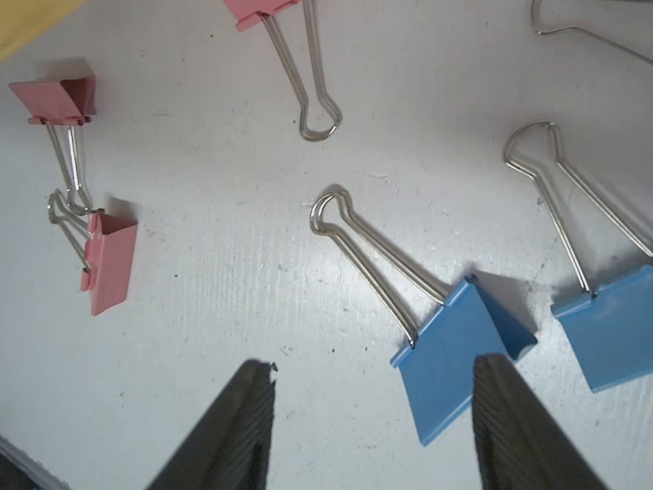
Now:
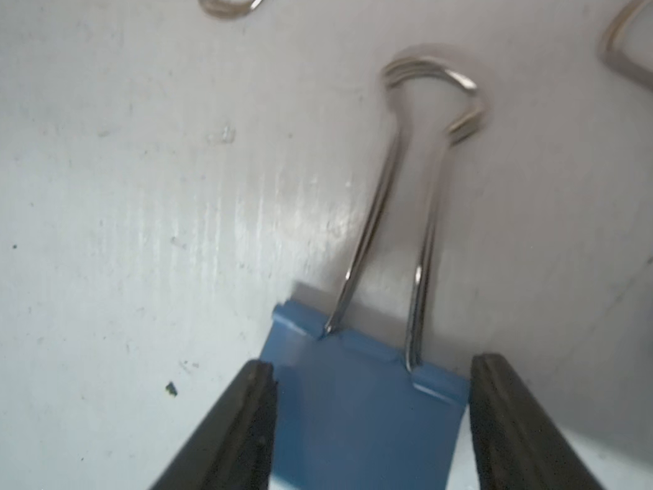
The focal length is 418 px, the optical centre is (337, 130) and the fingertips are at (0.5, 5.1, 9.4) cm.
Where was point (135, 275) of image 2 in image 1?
[253, 290]
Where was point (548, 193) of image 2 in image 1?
[487, 230]
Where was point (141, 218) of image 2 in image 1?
[260, 253]
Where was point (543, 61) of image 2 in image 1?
[477, 161]
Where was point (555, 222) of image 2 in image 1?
[492, 246]
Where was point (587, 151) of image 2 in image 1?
[503, 207]
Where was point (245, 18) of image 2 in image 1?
[323, 140]
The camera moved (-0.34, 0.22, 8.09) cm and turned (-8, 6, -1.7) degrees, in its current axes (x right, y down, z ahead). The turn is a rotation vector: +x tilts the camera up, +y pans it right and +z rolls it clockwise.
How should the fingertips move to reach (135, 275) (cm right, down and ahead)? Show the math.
Match in image 1: (253, 290)
Lens distortion: small
Without the rotation = (253, 290) rotated by (8, -6, 1.7) degrees = (207, 226)
Disparity in x = 207 - 135 = 72 px
Pixels from centre = 207 - 337 = -130 px
Depth = (focal length · move right - pixels from centre · move ahead) / disparity = (418 · (-0.34) - (-130) · 8.09) / 72 = (-142.12 - (-1051.7)) / 72 = 909.58 / 72 = 12.6 cm
Right of the camera ≈ -6.2 cm
Down from the camera ≈ 4.1 cm
From the fingertips = (right, down, depth) - fingertips = (-6.2, 4.1, 12.6) - (0.5, 5.1, 9.4) = (-6.7, -1.0, 3.2) cm
Would the fingertips close on that exact spot? no
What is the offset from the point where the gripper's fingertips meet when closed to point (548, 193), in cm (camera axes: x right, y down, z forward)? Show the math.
Match in image 1: (487, 230)
Lens distortion: small
Without the rotation = (487, 230) rotated by (8, -6, 1.7) degrees = (434, 171)
Disparity in x = 434 - 548 = -114 px
Pixels from centre = 434 - 337 = 97 px
Depth = (focal length · move right - pixels from centre · move ahead) / disparity = (418 · (-0.34) - 97 · 8.09) / (-114) = (-142.12 - 784.73) / (-114) = -926.85 / (-114) = 8.1 cm
Right of the camera = (x - centre x) · depth / focal length = (548 - 337) · 8.1 / 418 = 4.1 cm
Down from the camera = (y - centre y) · depth / focal length = (193 - 130) · 8.1 / 418 = 1.2 cm
From the fingertips = (right, down, depth) - fingertips = (4.1, 1.2, 8.1) - (0.5, 5.1, 9.4) = (3.6, -3.9, -1.3) cm
Would the fingertips close on that exact spot? no
